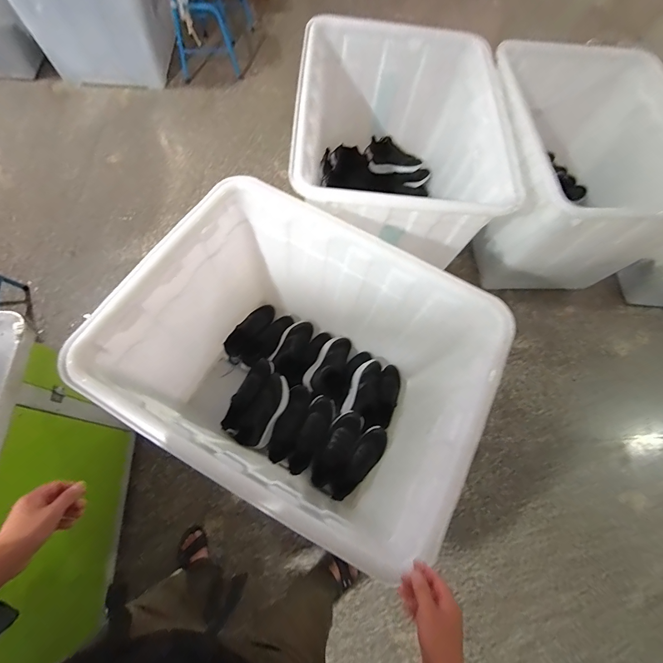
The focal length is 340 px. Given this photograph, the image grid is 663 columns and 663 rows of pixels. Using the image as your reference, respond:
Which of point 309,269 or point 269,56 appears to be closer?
point 309,269

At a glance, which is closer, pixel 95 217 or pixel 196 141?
pixel 95 217

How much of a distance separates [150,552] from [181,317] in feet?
2.846

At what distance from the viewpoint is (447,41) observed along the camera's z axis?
1.452m

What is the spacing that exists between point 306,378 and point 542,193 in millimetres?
1130

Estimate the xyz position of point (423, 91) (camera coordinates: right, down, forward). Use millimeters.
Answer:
(439, -1144, 1602)

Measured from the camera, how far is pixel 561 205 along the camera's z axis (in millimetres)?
1186

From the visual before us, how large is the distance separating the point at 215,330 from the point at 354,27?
1429mm

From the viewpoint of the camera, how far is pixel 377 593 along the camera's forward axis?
125.8 centimetres

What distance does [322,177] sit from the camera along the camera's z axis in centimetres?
181.4

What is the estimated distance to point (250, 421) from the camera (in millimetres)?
1301

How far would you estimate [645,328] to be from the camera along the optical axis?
1.612m

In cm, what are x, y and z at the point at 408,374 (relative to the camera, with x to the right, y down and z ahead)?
(32.3, 18.2, 142.1)

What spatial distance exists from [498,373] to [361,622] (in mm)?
1080

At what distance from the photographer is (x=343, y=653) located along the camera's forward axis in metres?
1.185

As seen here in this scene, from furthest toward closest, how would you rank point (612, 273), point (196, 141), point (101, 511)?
point (196, 141), point (612, 273), point (101, 511)

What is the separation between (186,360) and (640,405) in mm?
1970

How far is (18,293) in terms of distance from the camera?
1506 millimetres

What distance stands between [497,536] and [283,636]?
3.322 feet

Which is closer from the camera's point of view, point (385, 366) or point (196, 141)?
point (385, 366)

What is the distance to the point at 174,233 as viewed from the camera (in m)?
0.951

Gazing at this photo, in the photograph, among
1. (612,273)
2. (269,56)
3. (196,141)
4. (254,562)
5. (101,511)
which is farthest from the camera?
(269,56)

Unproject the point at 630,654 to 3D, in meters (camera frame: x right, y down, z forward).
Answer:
(1.097, 1.184, 1.232)
